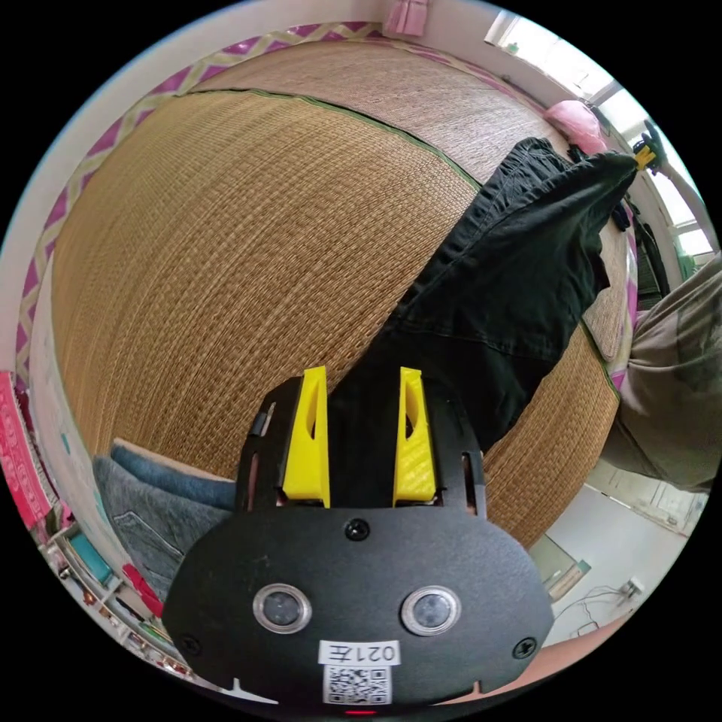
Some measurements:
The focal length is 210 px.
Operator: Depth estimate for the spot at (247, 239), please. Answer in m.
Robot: About 0.240 meters from the camera.
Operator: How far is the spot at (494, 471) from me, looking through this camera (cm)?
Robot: Looks like 26.5 centimeters.
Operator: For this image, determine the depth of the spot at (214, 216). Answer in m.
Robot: I'd say 0.236 meters.
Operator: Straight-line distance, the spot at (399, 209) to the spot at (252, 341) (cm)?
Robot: Roughly 26.3 centimeters in a straight line.
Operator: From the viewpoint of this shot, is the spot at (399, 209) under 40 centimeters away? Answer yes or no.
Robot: yes
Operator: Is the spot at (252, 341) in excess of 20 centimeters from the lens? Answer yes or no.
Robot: yes
